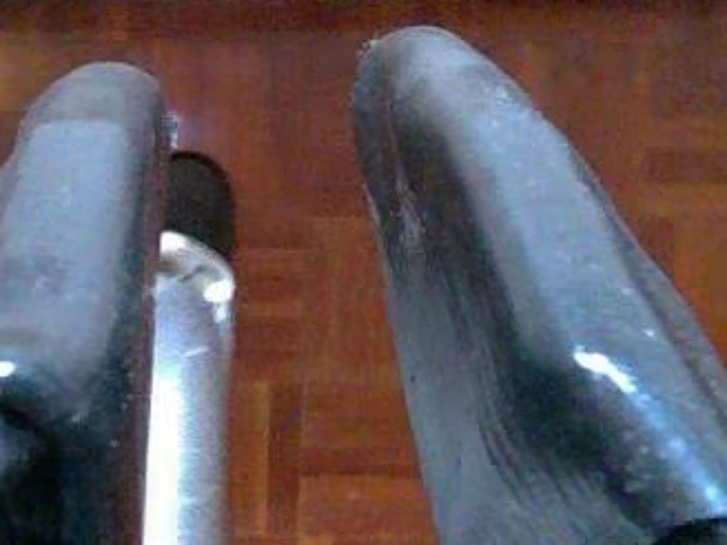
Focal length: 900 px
(1) Okay, the spot at [291, 351] versus the spot at [393, 229]: which one's closer to the camera?
Solution: spot at [393, 229]
(2) Estimate the distance that separates the spot at [289, 466] and the spot at [291, 351]. (Unit: centimetres) Leave out the unit.
Solution: 10.0
(3) Measure how far the spot at [111, 23] and the spot at [448, 532] are from each other. (Unit: centimetres) Leave out the unit.
Solution: 61.8
(4) Tell me if the spot at [289, 466] is nearer to the camera than 40 centimeters. True or false?
Solution: False
(5) Is the spot at [260, 180] more distant from the camera than 30 centimeters? True or false?
Solution: True
(6) I'd like the distance from the camera to the spot at [111, 23]. (Unit: centimetres) Leave out the unit.
Solution: 62.7
